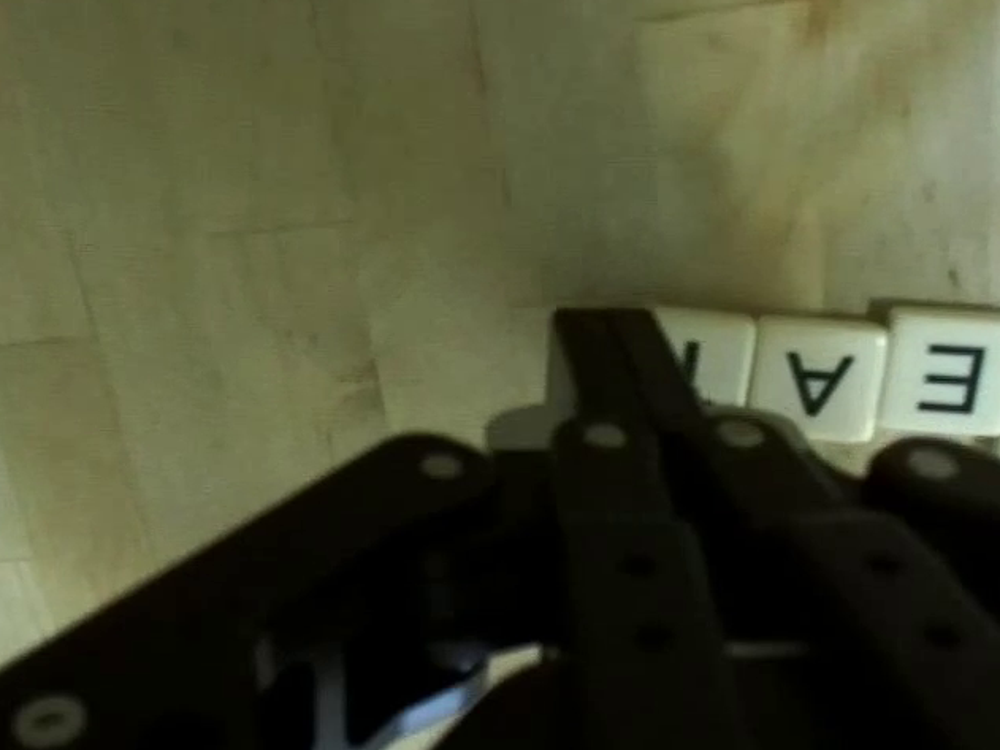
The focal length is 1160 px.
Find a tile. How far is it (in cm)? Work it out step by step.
Position in the image: (818, 370)
Endpoints: (755, 370), (880, 385)
Apparent size = √((880 − 755)² + (385 − 370)²) = 126 px
True size ≈ 1.8 cm
Distance = focal length × true size ÷ apparent size = 1160 × 1.8 ÷ 126 = 16.6 cm
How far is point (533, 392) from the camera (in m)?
0.188
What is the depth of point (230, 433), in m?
0.199
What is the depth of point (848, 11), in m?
0.160
